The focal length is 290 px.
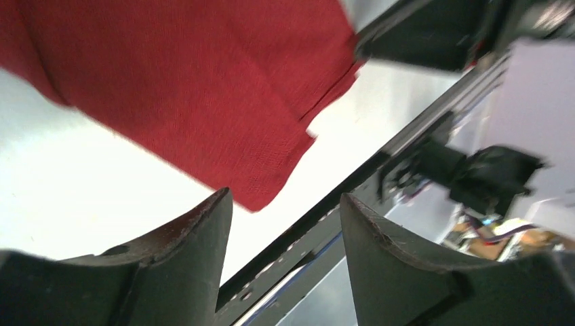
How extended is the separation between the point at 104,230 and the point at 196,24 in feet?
0.463

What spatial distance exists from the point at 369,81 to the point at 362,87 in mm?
13

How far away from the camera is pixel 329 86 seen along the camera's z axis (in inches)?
9.98

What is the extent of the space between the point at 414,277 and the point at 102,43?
165mm

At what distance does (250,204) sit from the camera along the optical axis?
25.3cm

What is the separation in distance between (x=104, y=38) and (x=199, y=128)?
2.87 inches

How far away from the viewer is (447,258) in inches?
2.60

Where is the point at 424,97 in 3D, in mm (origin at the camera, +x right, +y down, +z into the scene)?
(192, -95, 410)

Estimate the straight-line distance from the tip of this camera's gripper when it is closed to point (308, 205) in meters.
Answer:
0.188

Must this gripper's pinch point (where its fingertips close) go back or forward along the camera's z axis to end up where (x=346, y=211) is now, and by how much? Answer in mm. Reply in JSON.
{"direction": "back", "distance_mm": 18}

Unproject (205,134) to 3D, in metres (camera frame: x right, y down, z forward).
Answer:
(-0.057, -0.020, 0.201)

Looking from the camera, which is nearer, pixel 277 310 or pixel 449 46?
pixel 449 46

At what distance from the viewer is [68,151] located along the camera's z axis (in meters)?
0.155

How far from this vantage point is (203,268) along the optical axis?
9.9cm

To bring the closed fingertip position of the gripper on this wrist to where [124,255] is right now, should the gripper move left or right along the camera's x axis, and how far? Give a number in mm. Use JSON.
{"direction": "left", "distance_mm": 39}

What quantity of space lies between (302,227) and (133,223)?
0.196 metres

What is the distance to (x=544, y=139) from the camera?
60.5cm

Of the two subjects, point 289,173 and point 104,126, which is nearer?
point 104,126

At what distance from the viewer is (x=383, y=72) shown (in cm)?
31.7

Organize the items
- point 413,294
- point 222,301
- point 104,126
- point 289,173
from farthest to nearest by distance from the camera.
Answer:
point 222,301 > point 289,173 > point 104,126 > point 413,294

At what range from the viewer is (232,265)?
289mm

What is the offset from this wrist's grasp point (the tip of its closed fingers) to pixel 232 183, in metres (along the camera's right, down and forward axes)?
(-0.043, -0.003, 0.079)

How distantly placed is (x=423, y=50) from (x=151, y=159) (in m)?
0.208

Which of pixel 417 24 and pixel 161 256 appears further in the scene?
pixel 417 24

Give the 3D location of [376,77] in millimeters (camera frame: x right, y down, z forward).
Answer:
(94, -93, 312)

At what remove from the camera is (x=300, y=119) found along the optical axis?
252mm

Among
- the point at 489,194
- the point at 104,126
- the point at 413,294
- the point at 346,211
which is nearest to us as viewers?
the point at 413,294
